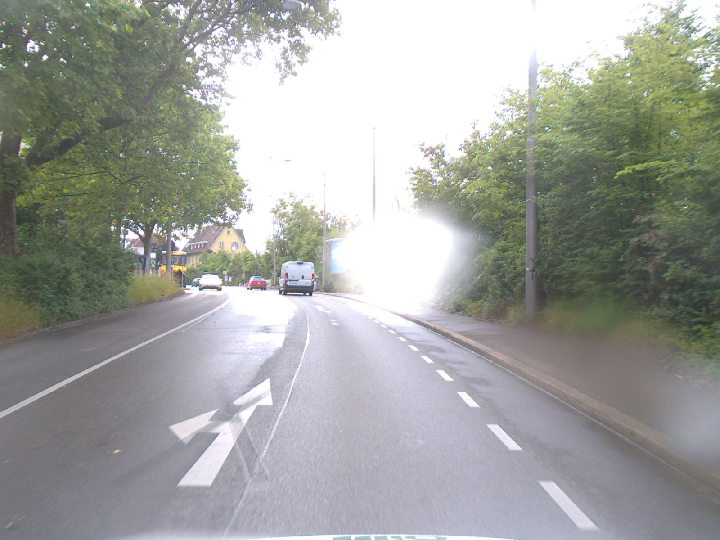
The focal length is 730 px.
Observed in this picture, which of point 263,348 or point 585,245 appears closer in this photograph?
point 263,348

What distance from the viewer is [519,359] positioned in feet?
38.5

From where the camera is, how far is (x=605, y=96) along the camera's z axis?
15973mm

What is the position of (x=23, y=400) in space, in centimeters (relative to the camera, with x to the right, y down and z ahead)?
(-390, 144, 838)

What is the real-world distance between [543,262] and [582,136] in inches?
172

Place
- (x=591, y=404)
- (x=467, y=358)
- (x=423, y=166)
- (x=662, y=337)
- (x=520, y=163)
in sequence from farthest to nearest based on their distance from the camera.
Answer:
(x=423, y=166), (x=520, y=163), (x=467, y=358), (x=662, y=337), (x=591, y=404)

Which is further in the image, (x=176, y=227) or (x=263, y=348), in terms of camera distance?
(x=176, y=227)

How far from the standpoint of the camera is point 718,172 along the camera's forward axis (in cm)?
1019

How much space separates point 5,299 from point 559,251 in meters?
13.2

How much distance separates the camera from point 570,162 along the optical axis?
1525cm

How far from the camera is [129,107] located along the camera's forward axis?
2207 centimetres

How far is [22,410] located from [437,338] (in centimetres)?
1040

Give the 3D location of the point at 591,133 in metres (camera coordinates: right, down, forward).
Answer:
(4.84, -2.72, 15.24)

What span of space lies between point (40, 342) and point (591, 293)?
11.7m

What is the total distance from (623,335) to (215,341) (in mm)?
7792

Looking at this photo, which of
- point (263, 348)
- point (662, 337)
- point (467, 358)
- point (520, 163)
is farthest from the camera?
point (520, 163)

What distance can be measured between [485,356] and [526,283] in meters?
6.58

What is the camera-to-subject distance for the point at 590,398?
819 cm

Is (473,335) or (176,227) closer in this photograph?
(473,335)

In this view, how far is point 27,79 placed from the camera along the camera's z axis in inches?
539

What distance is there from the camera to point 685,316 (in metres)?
11.5

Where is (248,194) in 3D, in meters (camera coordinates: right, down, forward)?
(-7.21, -4.64, 46.84)

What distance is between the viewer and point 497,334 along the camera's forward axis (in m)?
16.3
